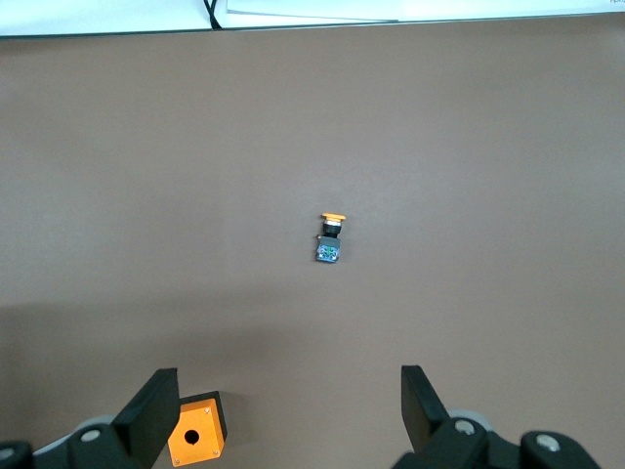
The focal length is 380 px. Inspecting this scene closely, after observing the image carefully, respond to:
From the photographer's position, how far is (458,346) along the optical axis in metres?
0.640

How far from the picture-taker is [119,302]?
0.615 m

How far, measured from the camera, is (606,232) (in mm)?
651

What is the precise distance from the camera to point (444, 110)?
25.21 inches

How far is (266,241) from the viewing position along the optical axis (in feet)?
2.056

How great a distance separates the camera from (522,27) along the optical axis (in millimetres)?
647

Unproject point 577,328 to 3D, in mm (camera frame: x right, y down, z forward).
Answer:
(456, 161, 649)

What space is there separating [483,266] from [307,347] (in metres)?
0.330

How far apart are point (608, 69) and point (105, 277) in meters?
0.927

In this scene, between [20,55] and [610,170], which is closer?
[20,55]

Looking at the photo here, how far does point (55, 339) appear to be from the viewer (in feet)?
2.000

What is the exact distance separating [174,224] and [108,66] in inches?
11.08

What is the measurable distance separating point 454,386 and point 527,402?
5.22 inches

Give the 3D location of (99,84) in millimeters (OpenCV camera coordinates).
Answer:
(-355, -249, 616)

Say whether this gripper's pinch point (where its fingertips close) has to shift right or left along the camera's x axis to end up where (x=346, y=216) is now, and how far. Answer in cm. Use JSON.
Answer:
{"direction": "right", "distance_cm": 6.3}

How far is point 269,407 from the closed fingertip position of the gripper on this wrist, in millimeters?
518

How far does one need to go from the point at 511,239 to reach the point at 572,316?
172 millimetres

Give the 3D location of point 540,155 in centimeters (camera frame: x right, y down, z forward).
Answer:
(39.0, -13.8, 64.7)

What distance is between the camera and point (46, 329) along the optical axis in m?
0.609

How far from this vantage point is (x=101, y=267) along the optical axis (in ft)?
2.014

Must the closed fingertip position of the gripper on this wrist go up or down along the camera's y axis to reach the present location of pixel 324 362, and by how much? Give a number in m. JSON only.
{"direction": "down", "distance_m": 0.152}

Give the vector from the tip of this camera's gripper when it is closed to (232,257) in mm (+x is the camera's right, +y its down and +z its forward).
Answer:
(-124, -24, 460)

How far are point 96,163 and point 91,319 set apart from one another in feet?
0.840
